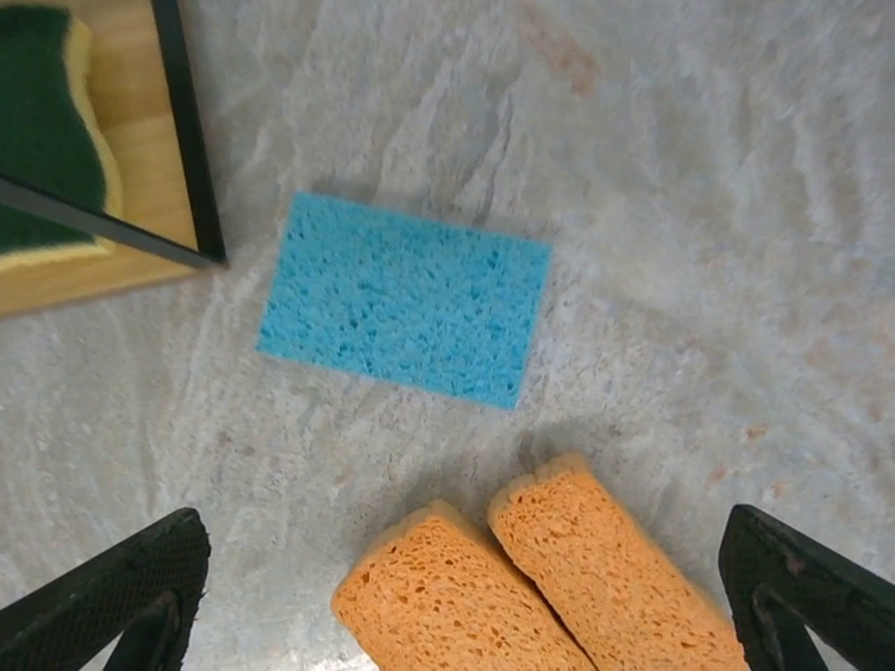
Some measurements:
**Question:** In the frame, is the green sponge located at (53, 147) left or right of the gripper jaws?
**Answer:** left

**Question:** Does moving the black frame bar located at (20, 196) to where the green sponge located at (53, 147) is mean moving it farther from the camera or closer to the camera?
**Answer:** farther

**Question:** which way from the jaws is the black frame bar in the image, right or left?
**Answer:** left

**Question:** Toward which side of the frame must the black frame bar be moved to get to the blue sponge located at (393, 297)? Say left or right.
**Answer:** right

